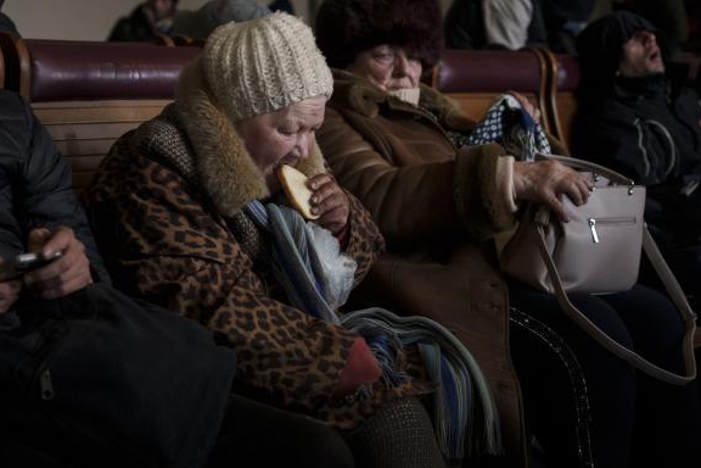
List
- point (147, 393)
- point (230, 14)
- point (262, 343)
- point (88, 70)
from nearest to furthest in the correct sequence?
point (147, 393), point (262, 343), point (88, 70), point (230, 14)

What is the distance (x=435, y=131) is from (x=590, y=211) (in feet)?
1.70

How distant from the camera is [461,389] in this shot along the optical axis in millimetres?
2056

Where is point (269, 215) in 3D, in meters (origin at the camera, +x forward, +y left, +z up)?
(1.99, 0.14, 0.03)

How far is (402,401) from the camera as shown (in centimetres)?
192

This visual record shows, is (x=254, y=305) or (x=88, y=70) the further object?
(x=88, y=70)

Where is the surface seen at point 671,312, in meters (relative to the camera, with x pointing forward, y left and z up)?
(2.44, -0.68, -0.17)

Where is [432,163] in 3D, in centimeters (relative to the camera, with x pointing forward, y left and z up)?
(237, -17, 14)

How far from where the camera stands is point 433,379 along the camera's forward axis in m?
2.05

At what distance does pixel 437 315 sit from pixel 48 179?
78cm

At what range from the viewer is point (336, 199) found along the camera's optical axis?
205 centimetres

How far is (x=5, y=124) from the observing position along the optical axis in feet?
6.05

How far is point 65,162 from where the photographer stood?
1.95m

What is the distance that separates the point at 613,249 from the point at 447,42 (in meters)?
2.91

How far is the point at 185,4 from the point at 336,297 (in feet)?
28.0

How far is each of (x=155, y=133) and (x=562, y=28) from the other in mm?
3983

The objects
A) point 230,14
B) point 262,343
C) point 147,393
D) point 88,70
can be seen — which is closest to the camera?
point 147,393

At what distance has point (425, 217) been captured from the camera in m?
2.31

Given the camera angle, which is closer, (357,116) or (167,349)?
(167,349)

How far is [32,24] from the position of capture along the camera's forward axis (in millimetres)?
9011

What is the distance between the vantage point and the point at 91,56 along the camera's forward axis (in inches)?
89.8

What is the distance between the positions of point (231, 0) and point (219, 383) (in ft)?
6.16
